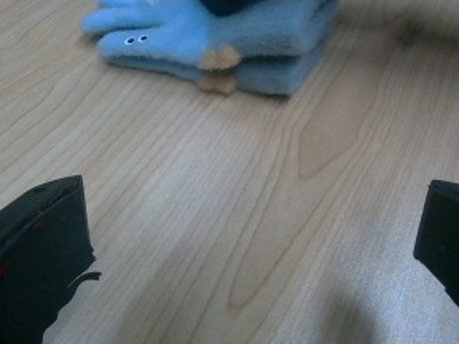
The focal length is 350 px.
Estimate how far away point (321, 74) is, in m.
0.18
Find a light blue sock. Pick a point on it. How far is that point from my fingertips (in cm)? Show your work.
Where the fingertips would meet: pixel (249, 203), depth ~ 11.4 cm
Light blue sock: pixel (156, 24), depth ~ 17.4 cm
Ahead = object depth - fingertip depth = 17.4 - 11.4 = 6.0 cm
Right of the fingertips ~ -4.1 cm
Down from the fingertips ~ -8.6 cm
Straight-line distance = sqrt(ahead**2 + right**2 + down**2) = sqrt(6.0**2 + (-4.1)**2 + (-8.6)**2) = 11.3 cm
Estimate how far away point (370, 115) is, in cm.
15.9
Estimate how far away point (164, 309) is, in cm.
11.0
